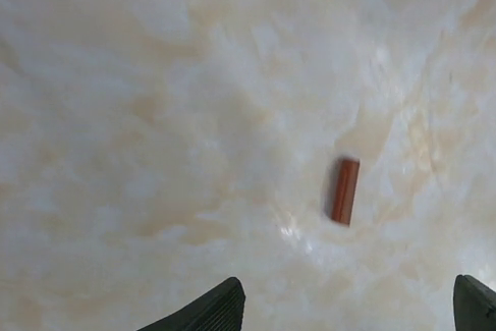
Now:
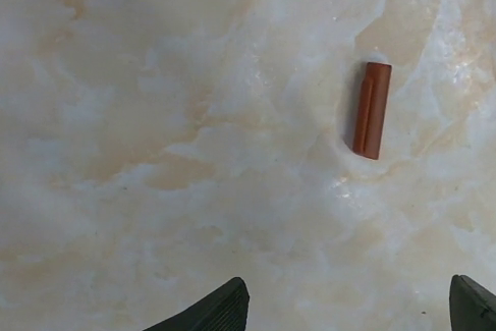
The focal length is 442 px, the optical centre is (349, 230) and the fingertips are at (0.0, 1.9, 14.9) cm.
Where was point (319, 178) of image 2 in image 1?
[305, 239]
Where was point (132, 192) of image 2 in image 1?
[167, 246]
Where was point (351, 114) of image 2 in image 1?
[331, 193]
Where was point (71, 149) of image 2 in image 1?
[128, 214]
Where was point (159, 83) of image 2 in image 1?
[197, 168]
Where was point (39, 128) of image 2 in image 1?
[107, 199]
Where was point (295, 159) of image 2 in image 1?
[289, 224]
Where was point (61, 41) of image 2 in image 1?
[132, 141]
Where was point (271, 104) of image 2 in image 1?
[273, 185]
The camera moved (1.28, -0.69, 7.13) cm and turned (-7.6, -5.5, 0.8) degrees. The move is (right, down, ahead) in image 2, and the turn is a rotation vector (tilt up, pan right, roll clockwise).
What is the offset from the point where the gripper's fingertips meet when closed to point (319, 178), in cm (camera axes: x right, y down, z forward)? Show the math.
Same point in image 1: (305, 239)
Lens distortion: small
With the camera's turn undone = (305, 239) rotated by (7.6, 5.5, -0.8) degrees = (347, 181)
Shift in x = 347 − 319 = 28 px
Pixels from centre = 347 − 349 = -2 px
Depth = (focal length × move right − pixels from centre × move ahead) ÷ shift = (442 × 1.28 − (-2) × 7.13) ÷ 28 = (565.76 − (-14.26)) ÷ 28 = 580.02 ÷ 28 = 20.7 cm
Right of the camera = (x − centre x) × depth ÷ focal length = (319 − 349) × 20.7 ÷ 442 = -1.4 cm
Down from the camera = (y − centre y) × depth ÷ focal length = (178 − 230) × 20.7 ÷ 442 = -2.4 cm
From the fingertips = (right, down, depth) − fingertips = (-1.4, -2.4, 20.7) − (0.0, 1.9, 14.9) = (-1.4, -4.3, 5.8) cm
If I closed now, would that point be between the fingertips? no
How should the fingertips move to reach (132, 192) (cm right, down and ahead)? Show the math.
Same point in image 1: (167, 246)
Lens distortion: small
With the camera's turn undone = (167, 246) rotated by (7.6, 5.5, -0.8) degrees = (214, 190)
Shift in x = 214 − 132 = 82 px
Pixels from centre = 214 − 349 = -135 px
Depth = (focal length × move right − pixels from centre × move ahead) ÷ shift = (442 × 1.28 − (-135) × 7.13) ÷ 82 = (565.76 − (-962.55)) ÷ 82 = 1528.31 ÷ 82 = 18.6 cm
Right of the camera = (x − centre x) × depth ÷ focal length = (132 − 349) × 18.6 ÷ 442 = -9.1 cm
Down from the camera = (y − centre y) × depth ÷ focal length = (192 − 230) × 18.6 ÷ 442 = -1.6 cm
From the fingertips = (right, down, depth) − fingertips = (-9.1, -1.6, 18.6) − (0.0, 1.9, 14.9) = (-9.1, -3.5, 3.7) cm
If I closed now, would that point be between the fingertips? no
